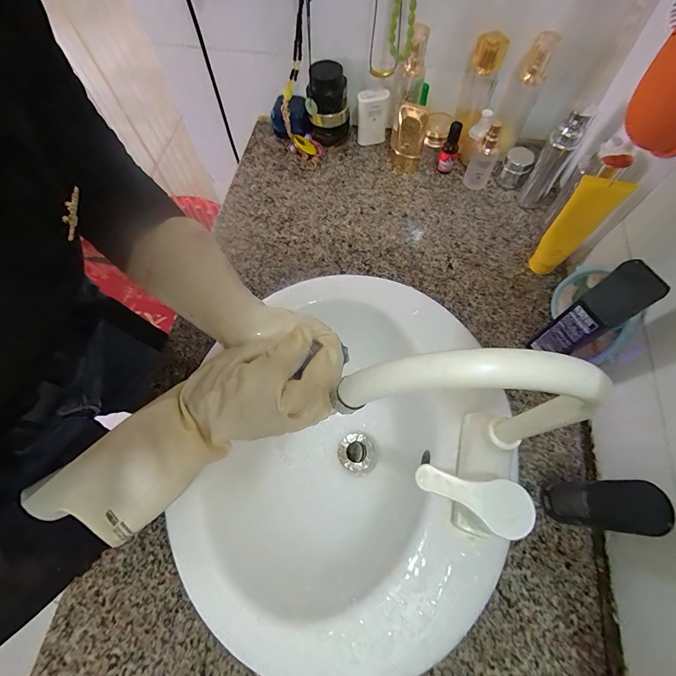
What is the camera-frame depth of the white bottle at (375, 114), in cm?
65.1
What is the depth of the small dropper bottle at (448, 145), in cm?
61.7
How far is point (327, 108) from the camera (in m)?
0.611
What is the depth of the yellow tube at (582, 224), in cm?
49.3
